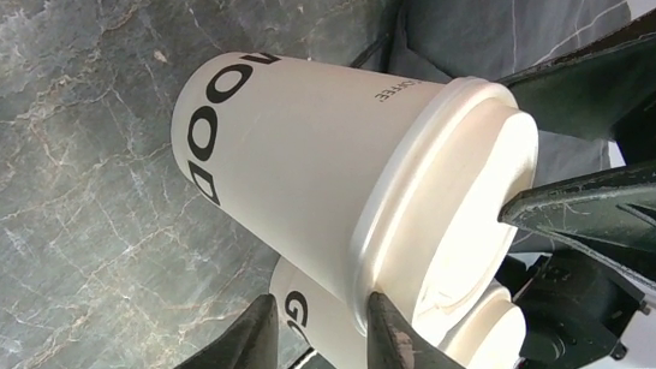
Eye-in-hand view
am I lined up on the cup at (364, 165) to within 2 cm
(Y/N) N
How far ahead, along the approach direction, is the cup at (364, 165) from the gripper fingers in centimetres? 2.4 cm
